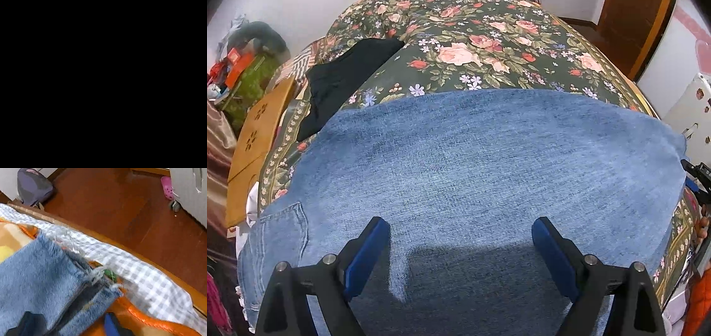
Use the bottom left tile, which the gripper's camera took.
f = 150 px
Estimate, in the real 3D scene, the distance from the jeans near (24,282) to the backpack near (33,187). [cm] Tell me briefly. My estimate is 142.6 centimetres.
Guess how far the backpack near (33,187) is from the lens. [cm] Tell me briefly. 125.5 centimetres from the camera.
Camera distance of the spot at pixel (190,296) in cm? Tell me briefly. I'd estimate 20.6 centimetres.
